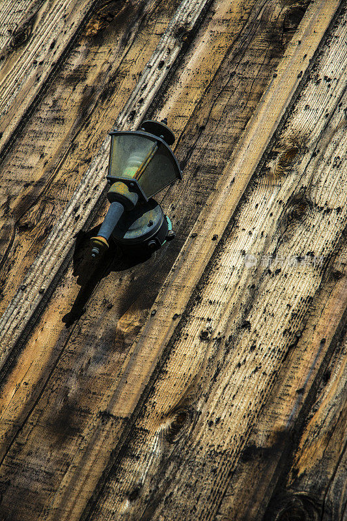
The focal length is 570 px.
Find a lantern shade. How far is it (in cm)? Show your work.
Pixel: (142, 161)
Endpoints: (111, 142), (180, 178)
Size in pixels = √((180 − 111)² + (178 − 142)²) = 78 px
Real size ≈ 14.9 cm
Distance from the camera = focal length × real size ÷ size in pixels = 570 × 14.9 ÷ 78 = 108.9 cm
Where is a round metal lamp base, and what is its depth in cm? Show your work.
Pixel: (143, 228)
Endpoints: (112, 238), (169, 219)
Size in pixels = √((169 − 112)² + (238 − 219)²) = 60 px
Real size ≈ 12.0 cm
Distance from the camera = focal length × real size ÷ size in pixels = 570 × 12.0 ÷ 60 = 114.0 cm
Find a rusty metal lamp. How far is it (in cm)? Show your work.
Pixel: (138, 188)
Endpoints: (126, 249), (151, 120)
Size in pixels = √((151 − 126)² + (249 − 120)²) = 131 px
Real size ≈ 25.5 cm
Distance from the camera = focal length × real size ÷ size in pixels = 570 × 25.5 ÷ 131 = 111.0 cm
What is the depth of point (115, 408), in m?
1.08
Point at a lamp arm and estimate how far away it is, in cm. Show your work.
Pixel: (107, 228)
Endpoints: (93, 256), (120, 202)
Size in pixels = √((120 − 93)² + (256 − 202)²) = 60 px
Real size ≈ 11.4 cm
Distance from the camera = focal length × real size ÷ size in pixels = 570 × 11.4 ÷ 60 = 108.3 cm
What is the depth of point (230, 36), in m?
1.39
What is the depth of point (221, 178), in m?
1.23
